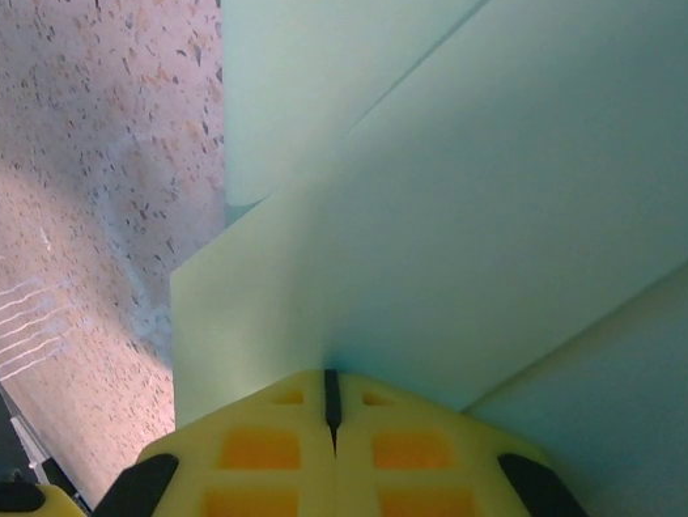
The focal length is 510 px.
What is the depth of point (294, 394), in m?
0.080
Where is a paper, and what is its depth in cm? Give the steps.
Pixel: (556, 160)
Opposite edges: (399, 86), (600, 317)
Size in pixels = sqrt((600 - 399)**2 + (317 - 86)**2) = 306 px
Physical size ~ 3.4 cm
Distance = focal length * physical size / size in pixels = 510 * 3.4 / 306 = 5.7 cm
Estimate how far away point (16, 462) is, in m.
0.664
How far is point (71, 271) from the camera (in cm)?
20.1
